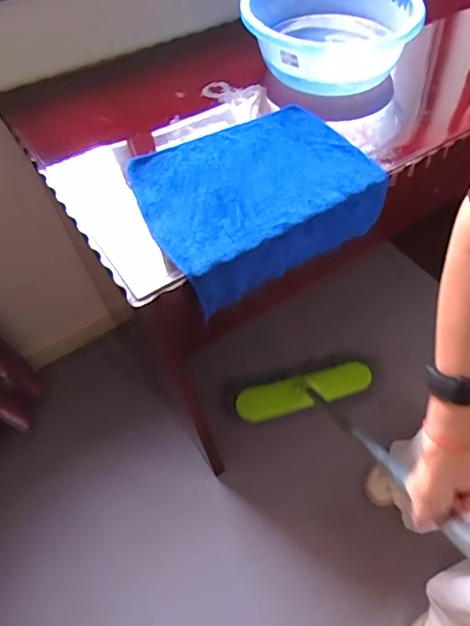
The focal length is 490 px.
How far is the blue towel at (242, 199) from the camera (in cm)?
80.0
